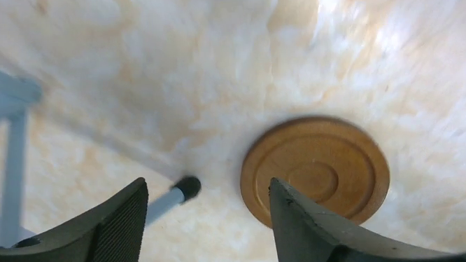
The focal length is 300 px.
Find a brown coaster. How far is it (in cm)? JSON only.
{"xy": [315, 152], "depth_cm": 22.1}
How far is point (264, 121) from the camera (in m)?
0.223
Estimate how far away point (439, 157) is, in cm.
21.5
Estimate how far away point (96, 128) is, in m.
0.251
